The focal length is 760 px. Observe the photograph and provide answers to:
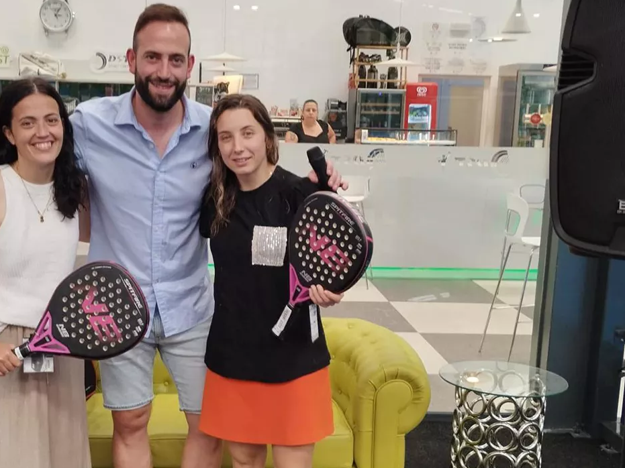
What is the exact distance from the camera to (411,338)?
4271mm

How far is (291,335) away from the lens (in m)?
1.87

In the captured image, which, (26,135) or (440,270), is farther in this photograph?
(440,270)

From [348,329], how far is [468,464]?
2.37ft

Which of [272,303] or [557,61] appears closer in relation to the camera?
[272,303]

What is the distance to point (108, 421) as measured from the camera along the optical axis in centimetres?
241

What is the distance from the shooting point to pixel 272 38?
4171 millimetres

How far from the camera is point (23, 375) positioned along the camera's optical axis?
70.8 inches

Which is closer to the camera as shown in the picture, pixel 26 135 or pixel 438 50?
pixel 26 135

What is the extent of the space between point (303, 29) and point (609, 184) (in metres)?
2.91

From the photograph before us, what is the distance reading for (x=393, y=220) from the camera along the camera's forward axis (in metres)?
3.98

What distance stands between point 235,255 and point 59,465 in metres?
0.73

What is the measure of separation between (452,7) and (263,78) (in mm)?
1155

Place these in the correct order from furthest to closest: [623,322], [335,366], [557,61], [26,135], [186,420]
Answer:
[557,61]
[623,322]
[335,366]
[186,420]
[26,135]

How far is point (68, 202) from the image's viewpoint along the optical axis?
1833 mm

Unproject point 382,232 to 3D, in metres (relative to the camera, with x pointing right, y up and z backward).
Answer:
(0.36, 0.01, -4.00)

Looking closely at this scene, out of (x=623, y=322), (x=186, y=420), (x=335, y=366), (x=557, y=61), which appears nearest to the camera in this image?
(x=186, y=420)

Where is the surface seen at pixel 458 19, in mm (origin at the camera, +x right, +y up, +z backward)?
(808, 1197, -4436)

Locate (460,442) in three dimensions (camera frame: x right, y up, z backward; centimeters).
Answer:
(54, -77, -282)

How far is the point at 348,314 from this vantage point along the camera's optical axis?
446 cm

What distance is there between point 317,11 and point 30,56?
1.56 m

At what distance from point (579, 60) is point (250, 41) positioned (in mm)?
2736

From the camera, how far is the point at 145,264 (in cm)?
198
